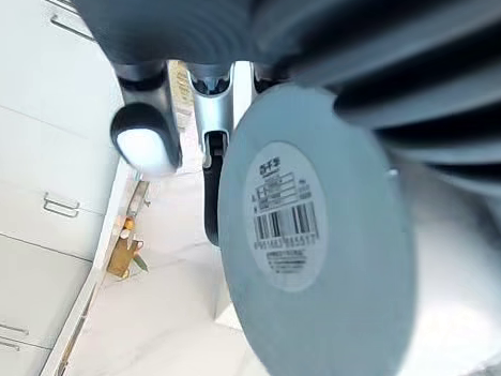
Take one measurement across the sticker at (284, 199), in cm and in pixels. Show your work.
Physical size ≈ 4.0 cm
Endpoints: (279, 141), (292, 291)
Apparent size = √((292 - 279)² + (291 - 141)²) = 151 px
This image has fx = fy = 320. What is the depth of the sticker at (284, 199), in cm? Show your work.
Distance from the camera = focal length × physical size / apparent size = 320 × 4.0 / 151 = 8.5 cm
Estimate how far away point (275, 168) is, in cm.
9.1
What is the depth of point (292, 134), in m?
0.081
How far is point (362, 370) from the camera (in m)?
0.066
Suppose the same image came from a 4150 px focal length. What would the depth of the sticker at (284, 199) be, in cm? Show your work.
Distance from the camera = focal length × physical size / apparent size = 4150 × 4.0 / 151 = 109.9 cm
